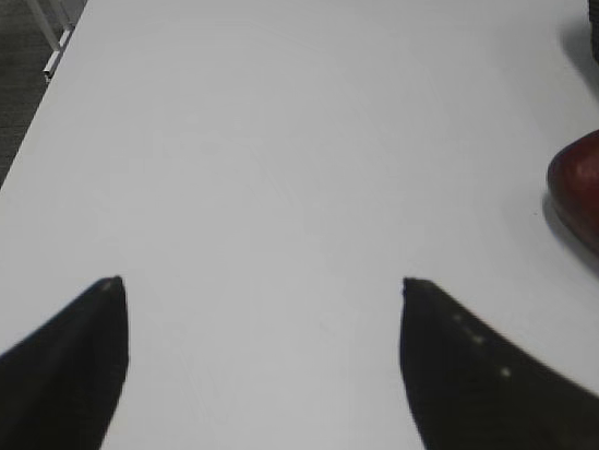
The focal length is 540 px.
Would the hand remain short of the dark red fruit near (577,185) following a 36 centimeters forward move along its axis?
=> no
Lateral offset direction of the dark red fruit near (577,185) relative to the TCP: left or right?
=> right
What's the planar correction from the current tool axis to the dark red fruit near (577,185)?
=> right: 19.1 centimeters / down: 4.7 centimeters
